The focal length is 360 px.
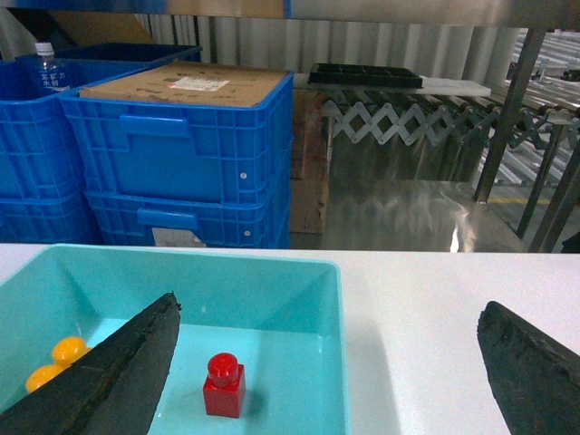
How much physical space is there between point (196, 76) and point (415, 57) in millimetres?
1517

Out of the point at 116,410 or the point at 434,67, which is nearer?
the point at 116,410

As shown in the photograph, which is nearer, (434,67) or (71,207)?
(71,207)

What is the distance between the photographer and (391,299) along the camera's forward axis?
1.597 ft

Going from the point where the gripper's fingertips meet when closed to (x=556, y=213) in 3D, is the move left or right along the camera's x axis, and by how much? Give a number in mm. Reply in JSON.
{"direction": "right", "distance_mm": 691}

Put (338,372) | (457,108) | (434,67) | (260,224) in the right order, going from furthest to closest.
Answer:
(434,67)
(457,108)
(260,224)
(338,372)

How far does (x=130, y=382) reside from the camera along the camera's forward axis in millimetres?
75

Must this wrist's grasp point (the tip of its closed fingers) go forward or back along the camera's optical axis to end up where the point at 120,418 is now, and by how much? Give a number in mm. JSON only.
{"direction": "back", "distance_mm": 29}

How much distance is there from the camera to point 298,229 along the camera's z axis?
3.598 ft

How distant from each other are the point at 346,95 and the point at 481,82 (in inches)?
38.59

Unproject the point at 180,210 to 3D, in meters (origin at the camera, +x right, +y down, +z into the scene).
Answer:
(-0.193, -0.028, 0.610)

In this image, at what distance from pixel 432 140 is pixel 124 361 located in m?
1.561

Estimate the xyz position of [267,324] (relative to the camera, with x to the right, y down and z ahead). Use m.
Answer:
(-0.032, 0.112, 0.415)

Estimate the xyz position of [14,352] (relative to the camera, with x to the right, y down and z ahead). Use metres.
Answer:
(-0.265, 0.119, 0.343)

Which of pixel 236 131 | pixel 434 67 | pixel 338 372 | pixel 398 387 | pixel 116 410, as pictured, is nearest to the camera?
pixel 116 410

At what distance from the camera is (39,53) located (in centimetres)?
77.8

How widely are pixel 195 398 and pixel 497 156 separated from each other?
1.259 meters

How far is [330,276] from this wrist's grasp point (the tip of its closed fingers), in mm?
276

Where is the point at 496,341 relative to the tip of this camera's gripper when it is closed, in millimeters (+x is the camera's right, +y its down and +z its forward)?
(42, 6, -9)

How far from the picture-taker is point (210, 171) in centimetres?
57.5

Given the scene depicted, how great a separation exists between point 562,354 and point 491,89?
1914 millimetres

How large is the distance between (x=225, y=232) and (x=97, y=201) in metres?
0.228

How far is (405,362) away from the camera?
0.399 metres

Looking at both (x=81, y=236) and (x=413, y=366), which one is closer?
(x=413, y=366)

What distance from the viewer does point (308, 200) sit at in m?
1.053

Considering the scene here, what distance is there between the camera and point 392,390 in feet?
1.214

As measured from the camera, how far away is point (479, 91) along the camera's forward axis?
60.91 inches
